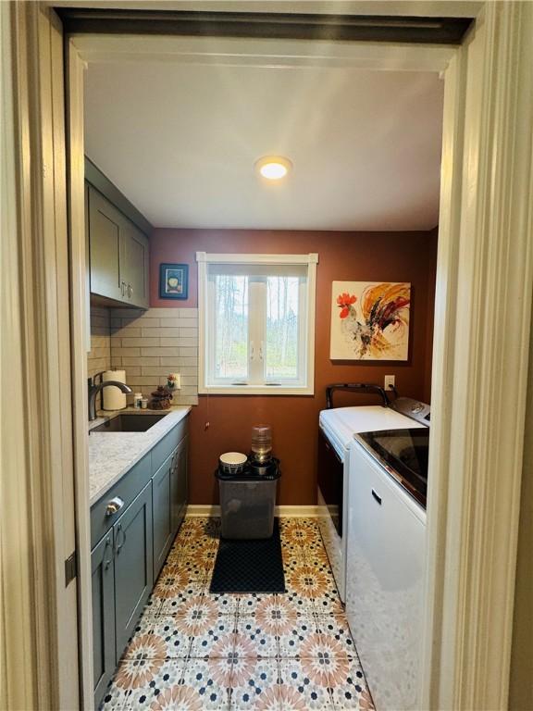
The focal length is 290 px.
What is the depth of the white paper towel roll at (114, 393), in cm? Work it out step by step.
Edge pixels: (113, 370), (114, 411)
True size: about 29.5 cm
Size in the image = sqrt((114 - 113)^2 + (411 - 370)^2) = 41 px
Distance = focal length * true size / size in the image = 290 * 29.5 / 41 = 208.7 cm
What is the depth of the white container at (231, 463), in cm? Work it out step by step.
Edge pixels: (218, 460), (247, 460)
True size: about 20.5 cm
Size in the image = 247 - 218 = 29 px
Distance = focal length * true size / size in the image = 290 * 20.5 / 29 = 205.0 cm
